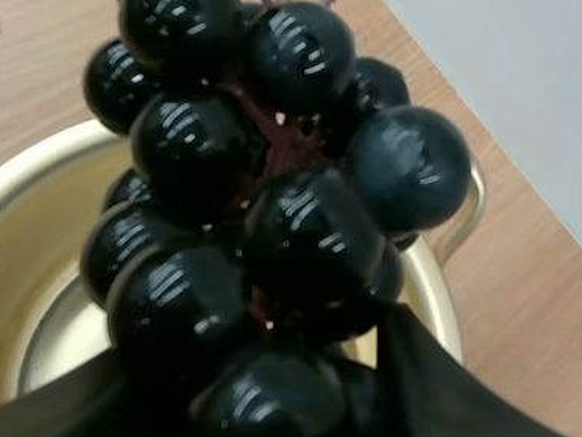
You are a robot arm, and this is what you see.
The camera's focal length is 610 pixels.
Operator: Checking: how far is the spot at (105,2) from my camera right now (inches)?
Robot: 11.8 in
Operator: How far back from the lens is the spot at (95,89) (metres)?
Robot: 0.109 m
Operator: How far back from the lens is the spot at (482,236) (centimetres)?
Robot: 30.2 cm
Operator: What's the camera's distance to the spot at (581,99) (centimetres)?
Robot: 26.6 cm
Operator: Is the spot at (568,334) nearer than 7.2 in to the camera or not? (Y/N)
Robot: N
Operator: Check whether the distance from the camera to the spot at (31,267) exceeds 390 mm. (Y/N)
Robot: N
